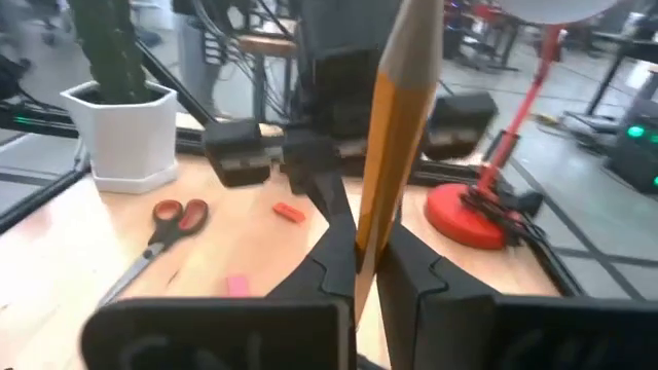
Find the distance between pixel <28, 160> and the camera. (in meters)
About 2.133 meters.
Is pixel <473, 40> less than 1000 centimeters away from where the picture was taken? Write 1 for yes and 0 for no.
1
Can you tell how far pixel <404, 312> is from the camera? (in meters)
About 0.070 meters.
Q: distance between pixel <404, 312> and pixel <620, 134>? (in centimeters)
About 383.5 centimeters.
